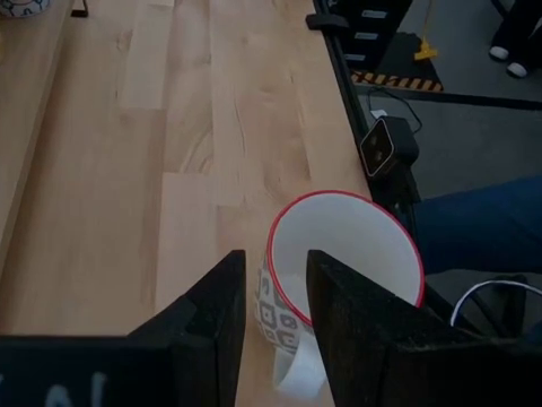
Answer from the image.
Seen from the camera, the point at (370, 23) lies at a depth of 696 mm.
Seen from the camera, the point at (323, 242) lies at a depth of 210 mm.
Seen from the camera, the point at (215, 258) lies at a depth of 293 mm.
Seen from the camera, the point at (70, 58) lies at a depth of 381 mm.
Seen from the camera, the point at (515, 331) lies at a depth of 1198 mm.
Seen from the camera, the point at (139, 218) lies at a depth of 298 mm.
Looking through the camera, the point at (191, 81) is about 397 mm away.
Straight-line distance, the point at (191, 81) to the point at (370, 23): 453 mm.
